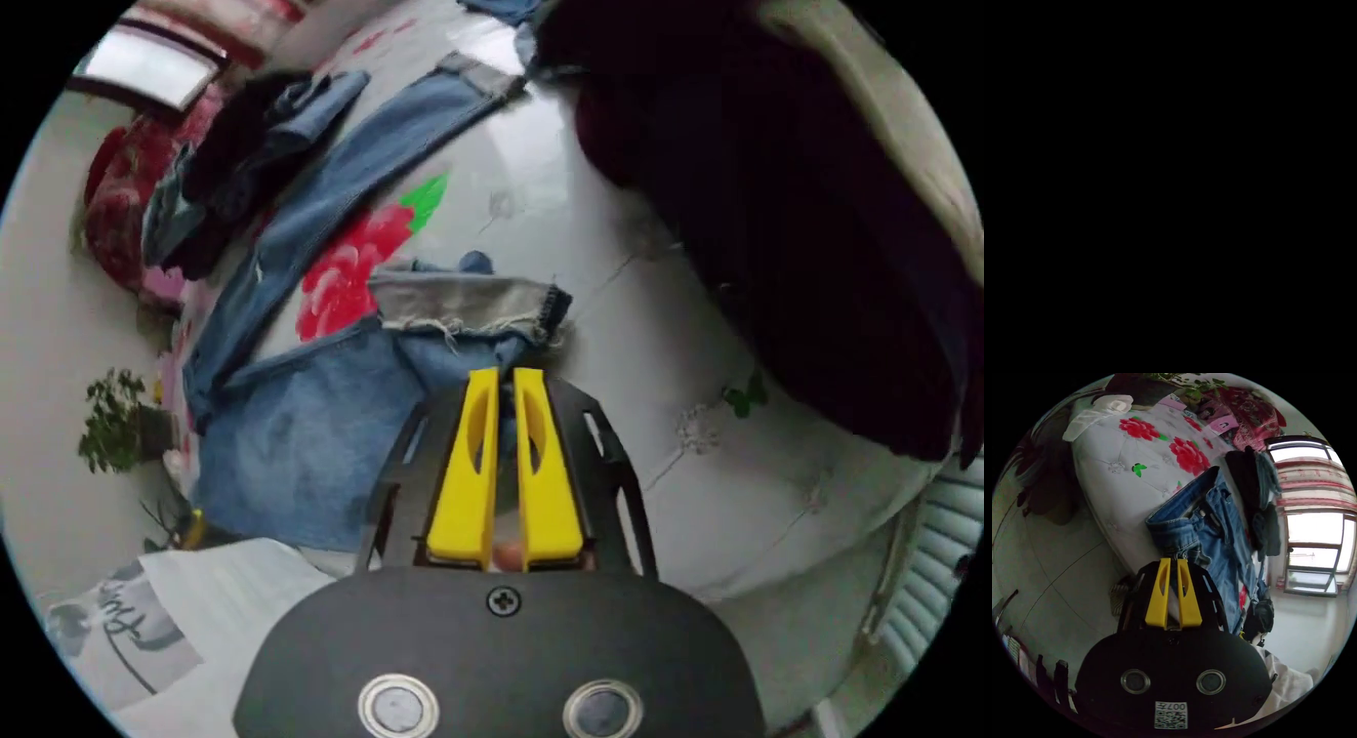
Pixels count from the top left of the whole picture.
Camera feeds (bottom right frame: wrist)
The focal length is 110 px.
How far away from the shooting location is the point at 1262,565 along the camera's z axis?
1.014m

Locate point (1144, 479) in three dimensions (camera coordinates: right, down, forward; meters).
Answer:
(-0.064, -0.158, 0.175)

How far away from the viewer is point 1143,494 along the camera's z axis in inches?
7.02

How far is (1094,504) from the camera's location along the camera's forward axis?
0.160 m

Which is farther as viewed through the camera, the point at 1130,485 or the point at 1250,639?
the point at 1250,639

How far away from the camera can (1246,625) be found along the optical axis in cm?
63.4

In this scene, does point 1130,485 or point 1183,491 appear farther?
point 1183,491

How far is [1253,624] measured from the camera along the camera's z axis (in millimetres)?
600

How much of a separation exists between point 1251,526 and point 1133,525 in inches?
28.27

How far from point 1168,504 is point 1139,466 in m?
0.105

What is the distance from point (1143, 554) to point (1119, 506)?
10.1 centimetres

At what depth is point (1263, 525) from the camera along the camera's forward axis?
0.523m

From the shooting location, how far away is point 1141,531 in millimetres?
186

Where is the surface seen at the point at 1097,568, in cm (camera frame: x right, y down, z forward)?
(-67.3, 8.9, 75.8)

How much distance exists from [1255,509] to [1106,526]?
30.59 inches

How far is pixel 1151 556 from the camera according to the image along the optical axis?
0.665 ft

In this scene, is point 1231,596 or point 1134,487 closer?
point 1134,487
